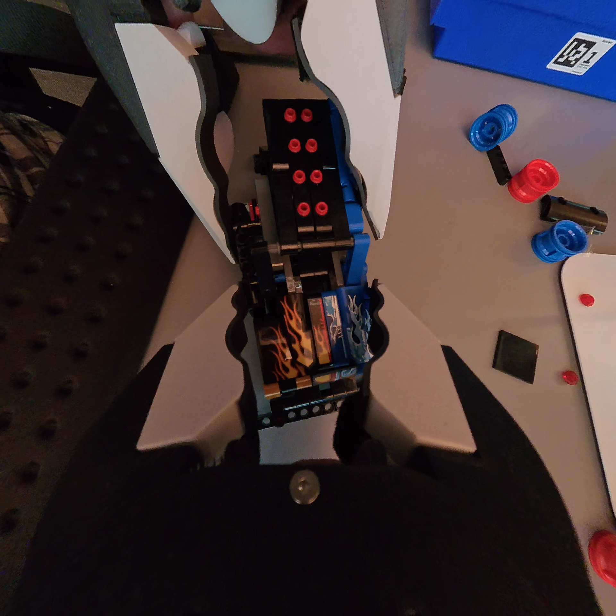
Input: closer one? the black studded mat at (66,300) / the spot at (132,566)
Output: The spot at (132,566).
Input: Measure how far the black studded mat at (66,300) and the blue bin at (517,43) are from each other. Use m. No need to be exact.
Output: Roughly 0.44 m.
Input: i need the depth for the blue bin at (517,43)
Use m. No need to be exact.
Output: Roughly 0.25 m.
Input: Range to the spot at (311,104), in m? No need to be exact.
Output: Roughly 0.13 m.
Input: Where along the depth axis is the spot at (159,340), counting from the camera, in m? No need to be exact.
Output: Roughly 0.18 m.
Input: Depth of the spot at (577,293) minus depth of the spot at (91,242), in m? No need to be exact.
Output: Roughly 0.05 m.
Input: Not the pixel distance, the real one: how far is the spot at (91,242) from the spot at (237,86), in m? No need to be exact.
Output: Roughly 0.19 m.
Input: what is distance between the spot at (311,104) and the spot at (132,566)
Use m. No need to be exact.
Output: Roughly 0.17 m.
